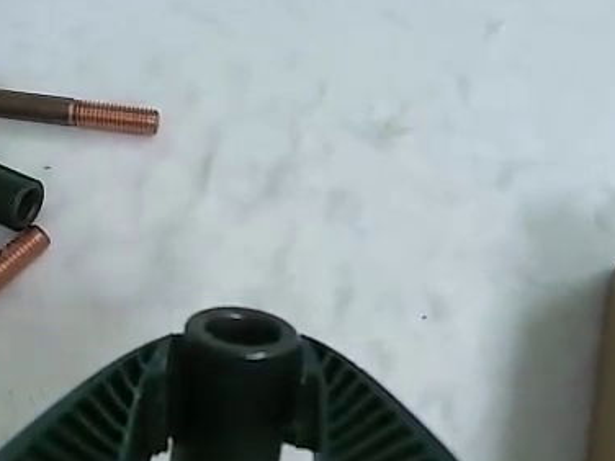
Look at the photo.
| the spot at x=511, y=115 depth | 0.274 m. |
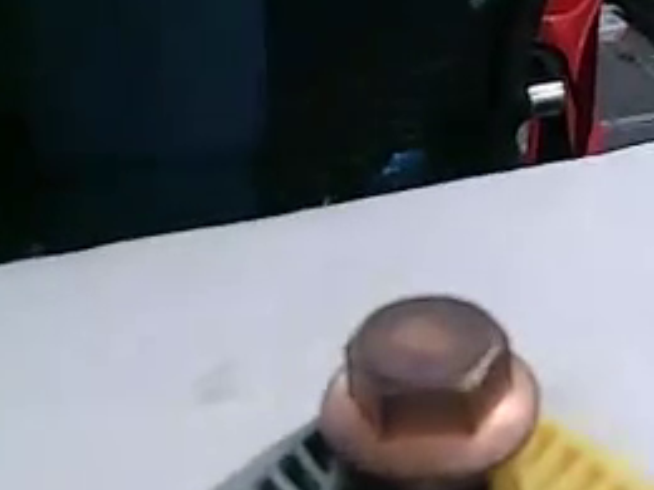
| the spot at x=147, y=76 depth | 0.692 m. |
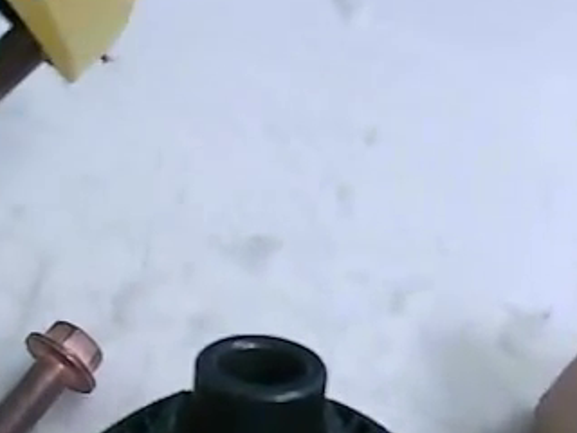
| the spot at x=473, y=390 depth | 0.222 m. |
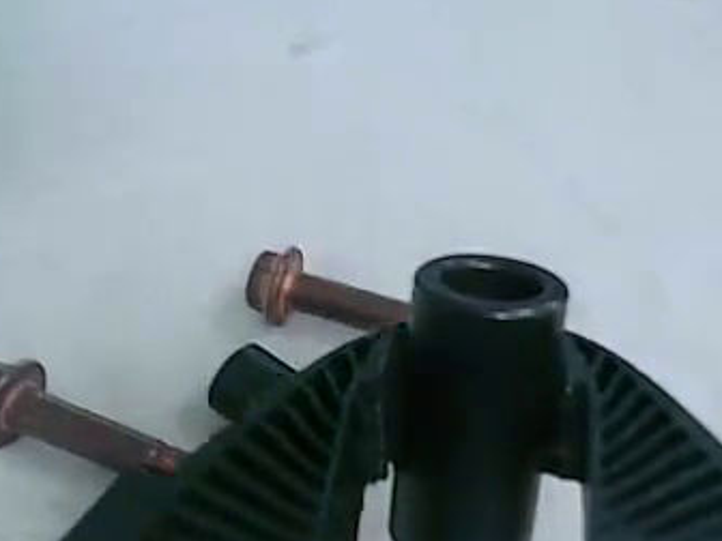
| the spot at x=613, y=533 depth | 0.092 m. |
